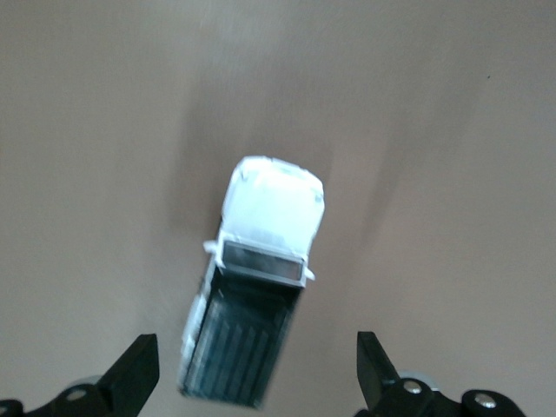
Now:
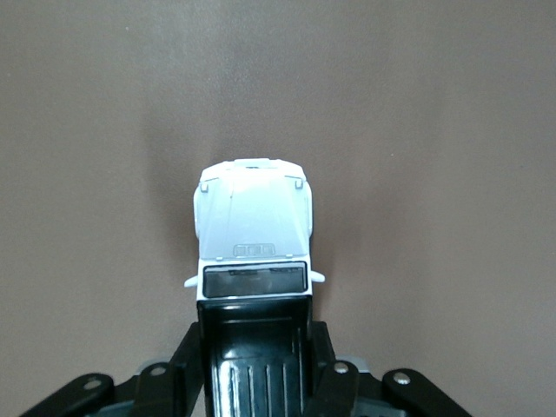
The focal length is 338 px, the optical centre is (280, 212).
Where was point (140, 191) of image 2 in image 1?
[173, 163]
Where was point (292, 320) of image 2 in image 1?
[282, 300]
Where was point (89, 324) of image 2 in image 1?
[96, 263]
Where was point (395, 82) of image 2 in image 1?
[404, 133]
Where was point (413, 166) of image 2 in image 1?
[397, 203]
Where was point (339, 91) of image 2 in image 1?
[358, 128]
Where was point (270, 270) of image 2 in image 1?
[275, 258]
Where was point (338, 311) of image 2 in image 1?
[307, 302]
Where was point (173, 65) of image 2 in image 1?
[231, 66]
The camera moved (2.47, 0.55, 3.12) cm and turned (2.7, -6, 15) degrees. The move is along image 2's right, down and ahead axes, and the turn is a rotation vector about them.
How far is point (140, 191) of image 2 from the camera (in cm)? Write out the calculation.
Same point in image 1: (173, 163)
Lens distortion: small
Without the rotation = (173, 163) rotated by (-2.7, 6, -15) degrees = (204, 204)
Shift in x = 204 - 140 = 64 px
Pixels from centre = 204 - 280 = -76 px
Depth = (focal length * move right - pixels from centre * move ahead) / shift = (338 * 2.47 - (-76) * 3.12) / 64 = (834.86 - (-237.12)) / 64 = 1071.98 / 64 = 16.7 cm
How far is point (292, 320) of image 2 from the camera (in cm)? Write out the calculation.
Same point in image 1: (282, 300)
Lens distortion: small
Without the rotation = (282, 300) rotated by (-2.7, 6, -15) degrees = (343, 310)
Shift in x = 343 - 292 = 51 px
Pixels from centre = 343 - 280 = 63 px
Depth = (focal length * move right - pixels from centre * move ahead) / shift = (338 * 2.47 - 63 * 3.12) / 51 = (834.86 - 196.56) / 51 = 638.3 / 51 = 12.5 cm
